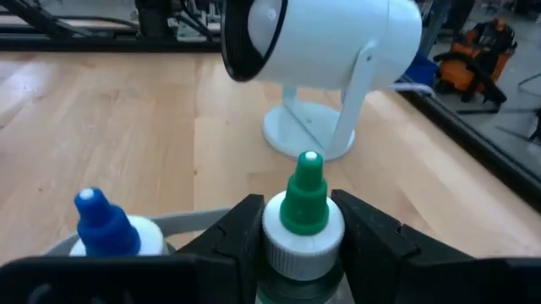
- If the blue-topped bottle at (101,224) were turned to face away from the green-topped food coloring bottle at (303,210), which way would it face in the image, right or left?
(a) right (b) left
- b
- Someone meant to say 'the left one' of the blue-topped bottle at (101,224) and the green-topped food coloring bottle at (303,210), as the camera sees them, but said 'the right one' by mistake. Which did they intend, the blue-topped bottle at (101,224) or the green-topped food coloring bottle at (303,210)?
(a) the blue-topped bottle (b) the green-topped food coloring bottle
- a
